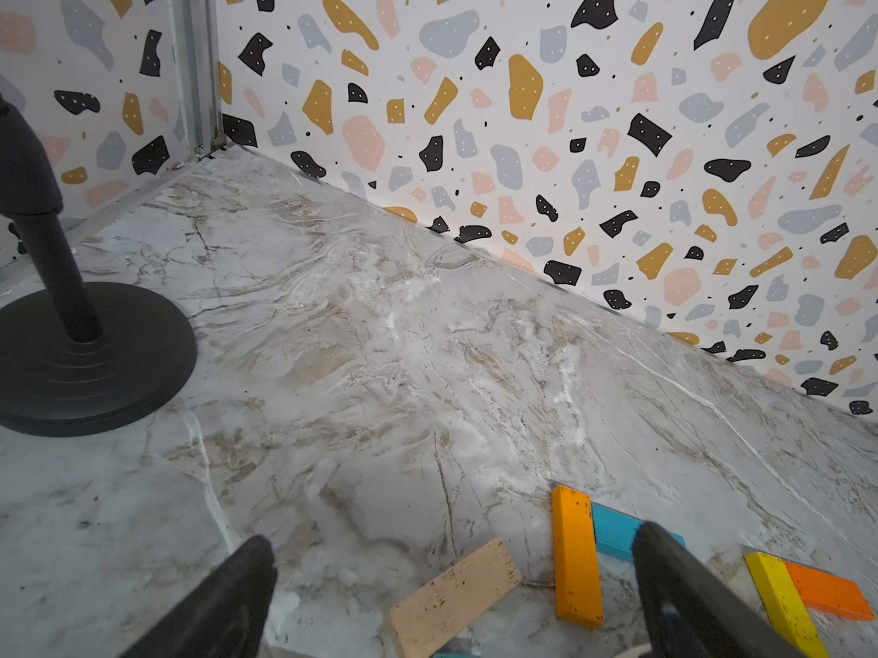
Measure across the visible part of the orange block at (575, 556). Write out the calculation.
Actual size ~ 3.4 cm
Edge pixels: (554, 558), (597, 555)
Size in the image = sqrt((597 - 554)**2 + (558 - 555)**2) = 43 px
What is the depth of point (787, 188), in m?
0.458
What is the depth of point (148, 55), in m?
0.391
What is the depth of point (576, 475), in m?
0.336
